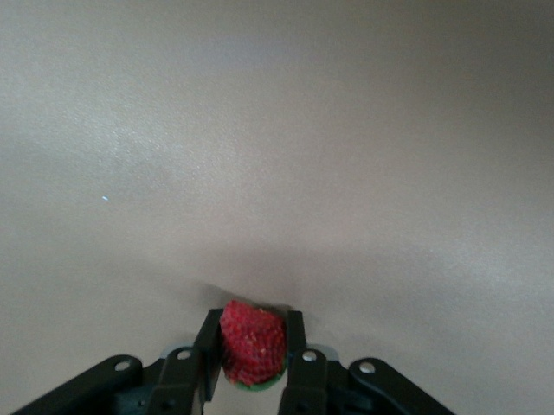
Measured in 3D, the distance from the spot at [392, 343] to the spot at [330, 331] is 3 cm.
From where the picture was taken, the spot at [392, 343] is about 16 cm away.
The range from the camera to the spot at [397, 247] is 16 cm.
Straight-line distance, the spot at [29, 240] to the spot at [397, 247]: 17 cm.
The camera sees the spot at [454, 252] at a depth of 16 cm.
